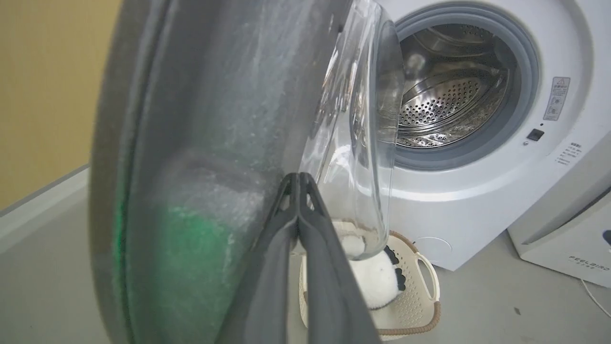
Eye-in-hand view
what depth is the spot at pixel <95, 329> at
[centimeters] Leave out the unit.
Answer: 45.8
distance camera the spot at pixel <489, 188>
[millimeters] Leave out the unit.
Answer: 515
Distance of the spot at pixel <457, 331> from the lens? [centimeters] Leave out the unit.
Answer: 58.6
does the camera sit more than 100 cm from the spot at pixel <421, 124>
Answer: nope
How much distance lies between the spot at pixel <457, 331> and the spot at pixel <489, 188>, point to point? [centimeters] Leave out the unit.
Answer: 39.1
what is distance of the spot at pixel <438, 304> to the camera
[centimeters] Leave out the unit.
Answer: 47.4
